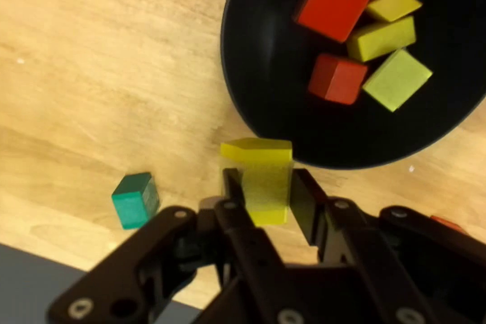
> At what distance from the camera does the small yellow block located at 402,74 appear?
0.225 m
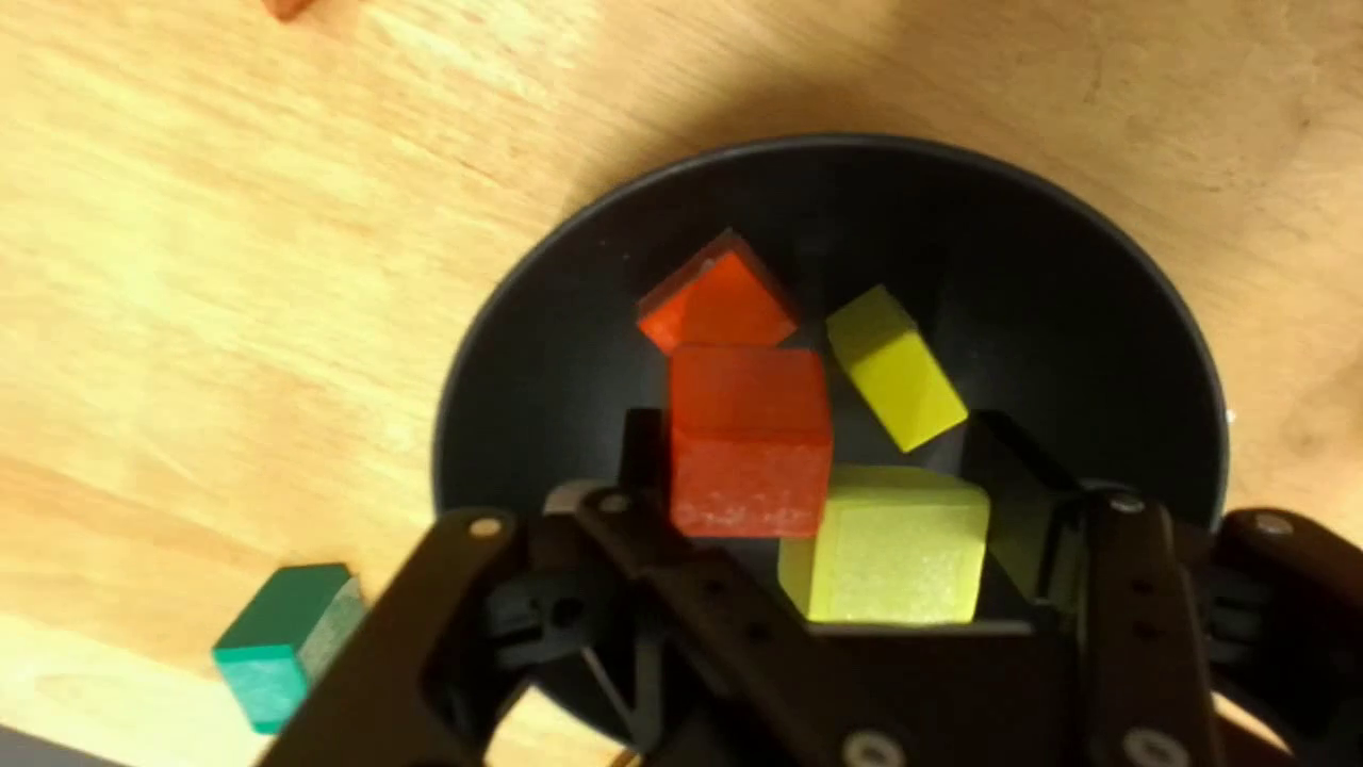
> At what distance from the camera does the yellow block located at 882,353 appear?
0.183 m
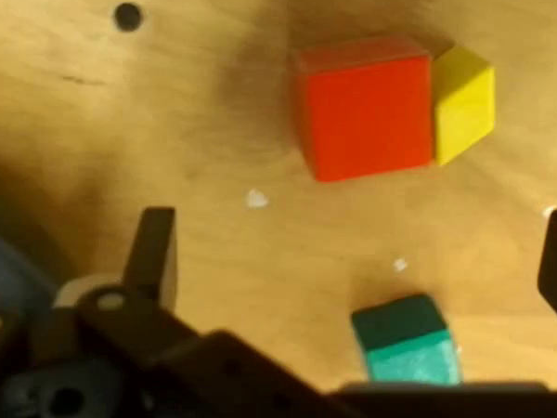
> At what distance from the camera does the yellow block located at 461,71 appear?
0.215 m
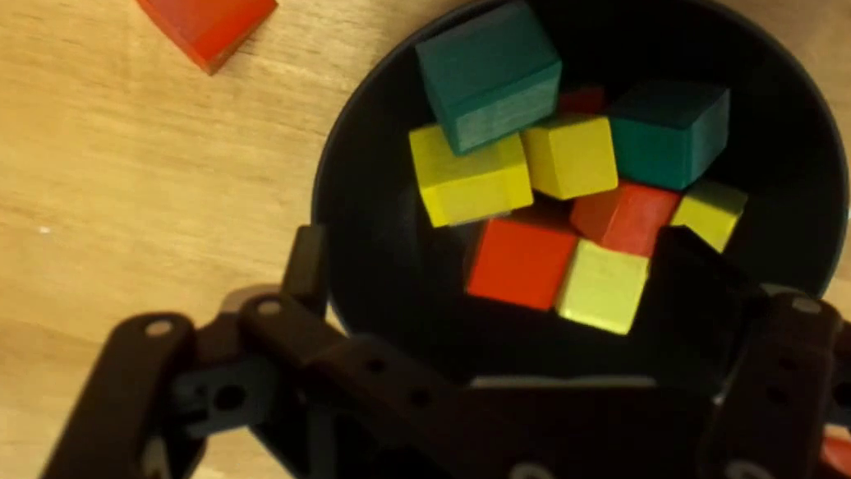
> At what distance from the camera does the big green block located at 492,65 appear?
0.190 m
